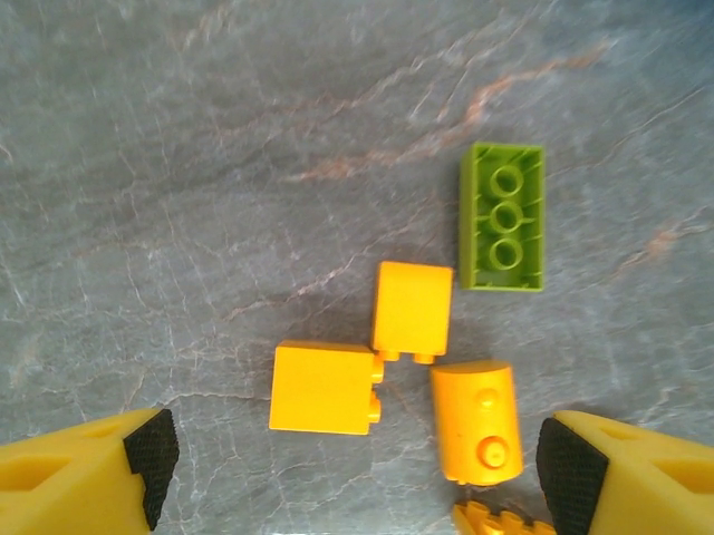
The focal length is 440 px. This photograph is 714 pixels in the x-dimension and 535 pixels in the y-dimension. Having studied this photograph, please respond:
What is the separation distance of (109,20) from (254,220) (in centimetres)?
11.9

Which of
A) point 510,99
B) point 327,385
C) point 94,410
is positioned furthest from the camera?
point 510,99

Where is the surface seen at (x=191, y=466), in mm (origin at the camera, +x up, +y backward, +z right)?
(-89, -195, -72)

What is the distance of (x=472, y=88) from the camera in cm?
21.6

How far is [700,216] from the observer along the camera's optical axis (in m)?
0.22

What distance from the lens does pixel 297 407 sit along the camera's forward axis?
0.556 feet

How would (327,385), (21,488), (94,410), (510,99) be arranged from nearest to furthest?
(21,488), (327,385), (94,410), (510,99)

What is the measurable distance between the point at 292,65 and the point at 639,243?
0.19 metres

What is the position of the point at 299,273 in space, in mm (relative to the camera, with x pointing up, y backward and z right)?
(-2, -204, -24)

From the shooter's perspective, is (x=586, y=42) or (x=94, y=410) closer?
(x=94, y=410)

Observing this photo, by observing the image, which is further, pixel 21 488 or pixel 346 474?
pixel 346 474

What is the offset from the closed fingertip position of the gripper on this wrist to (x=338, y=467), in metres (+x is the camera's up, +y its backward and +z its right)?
(-0.056, -0.105, -0.007)

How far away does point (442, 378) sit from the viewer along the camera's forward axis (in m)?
0.18

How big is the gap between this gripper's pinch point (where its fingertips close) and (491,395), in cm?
10.2

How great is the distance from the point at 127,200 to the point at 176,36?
83 millimetres

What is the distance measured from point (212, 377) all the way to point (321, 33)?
172 mm

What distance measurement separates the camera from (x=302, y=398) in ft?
0.56

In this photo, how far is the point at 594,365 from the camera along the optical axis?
0.21 meters

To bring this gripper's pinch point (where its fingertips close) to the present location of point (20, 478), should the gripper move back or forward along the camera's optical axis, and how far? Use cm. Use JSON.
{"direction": "back", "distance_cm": 2.4}

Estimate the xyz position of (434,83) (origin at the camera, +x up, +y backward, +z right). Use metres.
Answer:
(0.091, -0.215, 0.041)

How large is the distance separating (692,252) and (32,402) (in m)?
0.32

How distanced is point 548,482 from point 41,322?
0.21 metres

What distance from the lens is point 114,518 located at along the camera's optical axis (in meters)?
0.07

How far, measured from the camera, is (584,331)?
0.689ft

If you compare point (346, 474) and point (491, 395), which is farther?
point (346, 474)

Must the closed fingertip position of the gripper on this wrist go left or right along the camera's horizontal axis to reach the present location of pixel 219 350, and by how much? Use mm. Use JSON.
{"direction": "left", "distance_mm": 61}

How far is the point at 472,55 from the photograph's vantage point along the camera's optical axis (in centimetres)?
21.7
